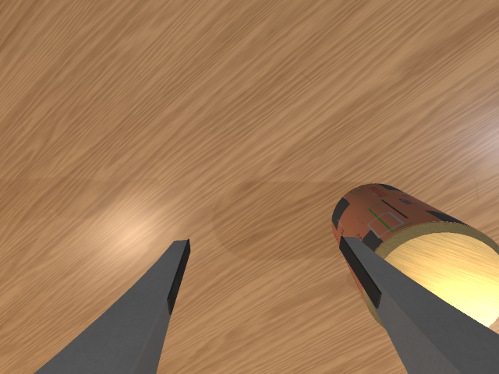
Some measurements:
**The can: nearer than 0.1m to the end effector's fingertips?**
yes

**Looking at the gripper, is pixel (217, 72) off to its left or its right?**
To center on pixel (217, 72), the arm must translate left.

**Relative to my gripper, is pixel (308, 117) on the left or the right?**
For alignment with pixel (308, 117), the direction of travel is right.

